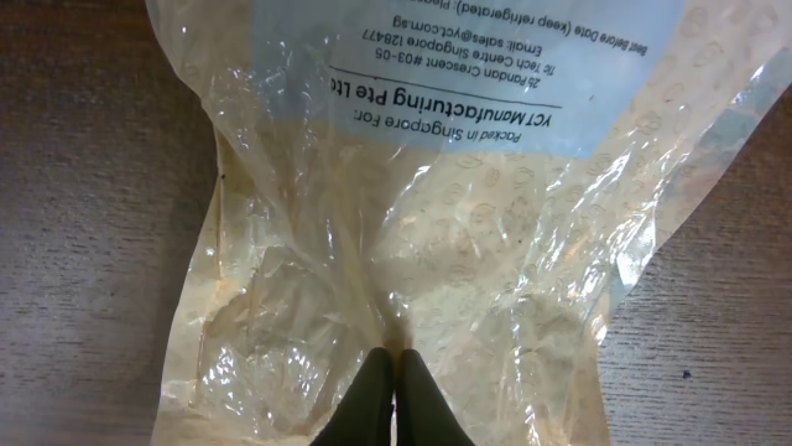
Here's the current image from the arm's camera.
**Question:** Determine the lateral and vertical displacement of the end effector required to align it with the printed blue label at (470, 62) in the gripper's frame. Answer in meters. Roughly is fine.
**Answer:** Right by 0.02 meters, up by 0.07 meters

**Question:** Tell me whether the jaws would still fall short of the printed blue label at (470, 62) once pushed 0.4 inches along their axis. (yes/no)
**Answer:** Yes

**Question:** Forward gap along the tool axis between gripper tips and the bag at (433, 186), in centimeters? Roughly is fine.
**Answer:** 3 centimeters

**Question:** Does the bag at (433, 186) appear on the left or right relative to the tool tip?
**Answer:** Right

